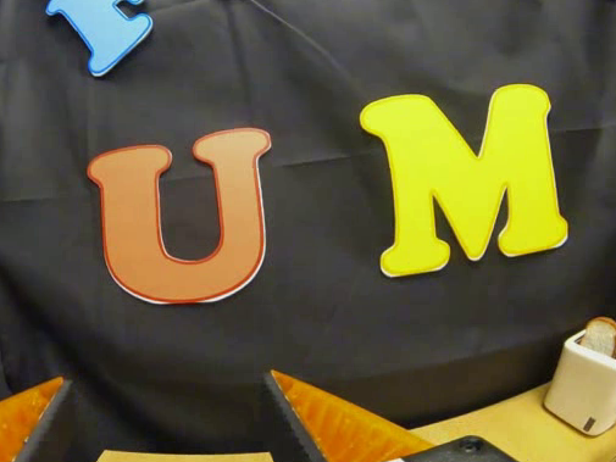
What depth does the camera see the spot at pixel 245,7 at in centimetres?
54.4 centimeters.
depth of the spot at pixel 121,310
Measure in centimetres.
53.8 centimeters.
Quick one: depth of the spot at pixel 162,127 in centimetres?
55.9 centimeters.
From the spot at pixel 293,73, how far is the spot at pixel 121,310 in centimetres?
49.7 centimeters.
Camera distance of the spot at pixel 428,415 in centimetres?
60.1 centimeters.
